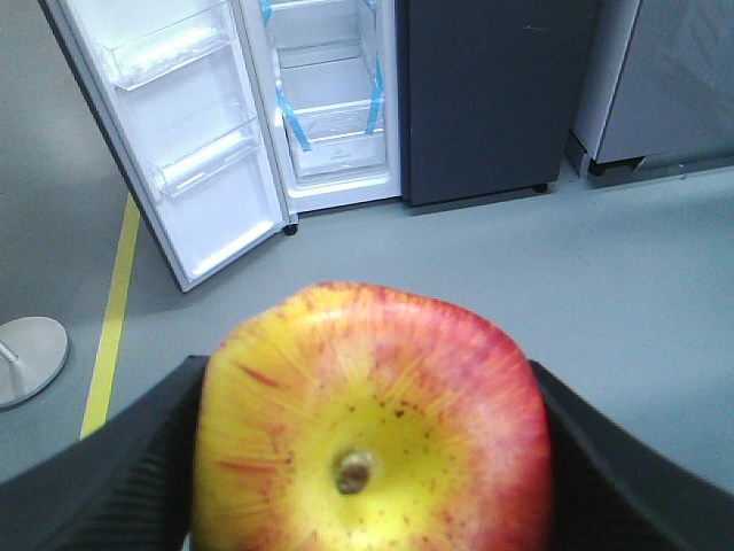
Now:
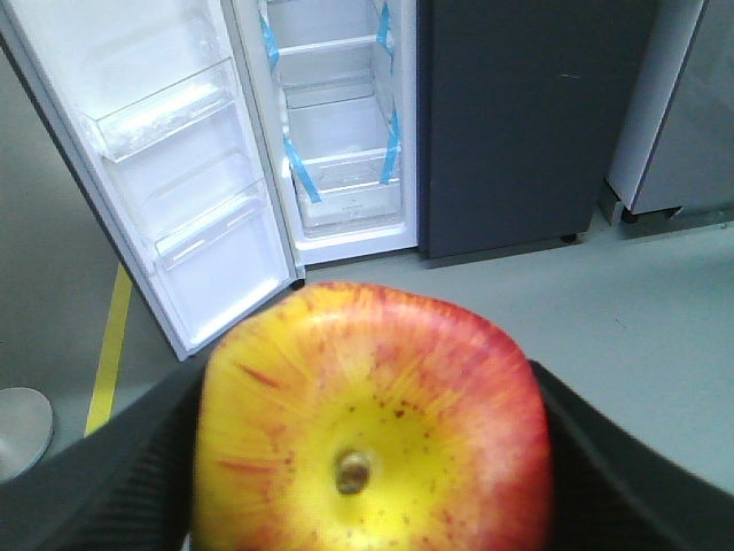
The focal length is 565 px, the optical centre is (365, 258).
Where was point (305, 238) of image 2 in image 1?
[297, 186]
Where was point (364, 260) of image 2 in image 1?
[352, 209]
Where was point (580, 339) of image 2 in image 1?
[546, 273]
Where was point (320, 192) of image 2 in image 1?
[310, 141]
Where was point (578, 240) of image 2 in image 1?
[549, 190]
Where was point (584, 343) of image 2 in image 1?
[549, 276]
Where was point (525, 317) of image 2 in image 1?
[498, 255]
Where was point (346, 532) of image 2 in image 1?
moved
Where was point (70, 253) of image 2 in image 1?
[79, 204]
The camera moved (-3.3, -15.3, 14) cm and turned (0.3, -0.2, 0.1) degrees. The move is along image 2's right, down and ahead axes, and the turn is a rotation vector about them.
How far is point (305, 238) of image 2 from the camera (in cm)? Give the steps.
Match in image 1: (297, 186)
Lens distortion: small
Without the rotation = (297, 186) rotated by (-0.3, 0.2, -0.1) degrees = (299, 189)
Disparity in y = 189 − 238 = -49 px
Pixels from centre = 189 − 258 = -69 px
Depth = (focal length × move down − pixels from centre × move ahead) ÷ disparity = (565 × (-15.3) − (-69) × 14) ÷ (-49) = (-8644.5 − (-966)) ÷ (-49) = -7678.5 ÷ (-49) = 156.7 cm
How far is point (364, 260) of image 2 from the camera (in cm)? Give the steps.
Match in image 1: (352, 209)
Lens distortion: small
Without the rotation = (352, 209) rotated by (-0.3, 0.2, -0.1) degrees = (354, 212)
Disparity in y = 212 − 260 = -48 px
Pixels from centre = 212 − 258 = -46 px
Depth = (focal length × move down − pixels from centre × move ahead) ÷ disparity = (565 × (-15.3) − (-46) × 14) ÷ (-48) = (-8644.5 − (-644)) ÷ (-48) = -8000.5 ÷ (-48) = 166.7 cm
